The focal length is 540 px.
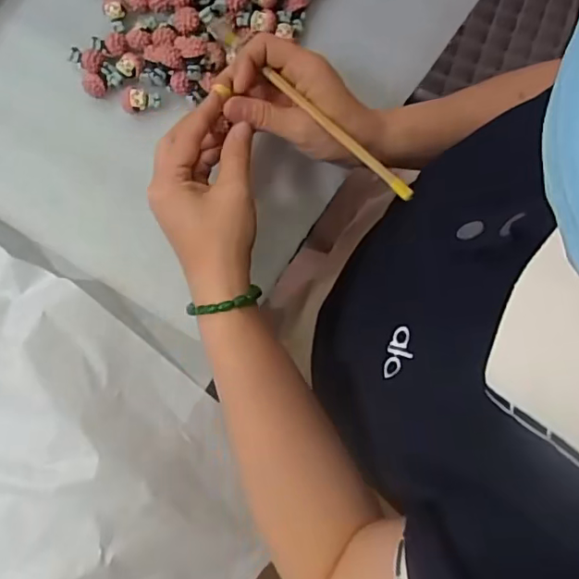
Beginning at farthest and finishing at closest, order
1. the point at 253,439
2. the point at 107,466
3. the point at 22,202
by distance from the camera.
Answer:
the point at 22,202, the point at 107,466, the point at 253,439

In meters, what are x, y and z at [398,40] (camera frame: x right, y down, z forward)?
(0.089, -0.206, 0.435)

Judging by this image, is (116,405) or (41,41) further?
(41,41)

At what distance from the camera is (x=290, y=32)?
409 millimetres

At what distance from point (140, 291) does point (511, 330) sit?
27.9 cm

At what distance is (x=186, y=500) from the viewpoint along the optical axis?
0.396 m

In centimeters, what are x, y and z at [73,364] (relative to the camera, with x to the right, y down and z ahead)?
(-15.0, 5.1, 37.1)

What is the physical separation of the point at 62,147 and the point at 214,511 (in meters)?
0.302

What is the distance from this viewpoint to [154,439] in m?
0.388

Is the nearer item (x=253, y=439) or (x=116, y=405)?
(x=253, y=439)

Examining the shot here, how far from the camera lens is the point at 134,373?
389mm

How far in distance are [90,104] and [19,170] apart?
77 millimetres

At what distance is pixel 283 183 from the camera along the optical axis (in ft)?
1.375

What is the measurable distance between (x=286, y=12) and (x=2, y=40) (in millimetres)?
241

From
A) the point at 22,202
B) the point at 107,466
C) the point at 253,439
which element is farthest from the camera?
the point at 22,202

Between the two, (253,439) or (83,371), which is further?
(83,371)

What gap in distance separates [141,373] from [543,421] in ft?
0.897

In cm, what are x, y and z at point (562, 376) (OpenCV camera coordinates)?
(9.3, 2.9, 19.5)

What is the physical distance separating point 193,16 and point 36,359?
0.277 m

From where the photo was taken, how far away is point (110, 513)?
37.1cm

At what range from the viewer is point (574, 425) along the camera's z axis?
0.629 ft

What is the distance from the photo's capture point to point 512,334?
21.2 cm

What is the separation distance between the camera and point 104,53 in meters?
0.405
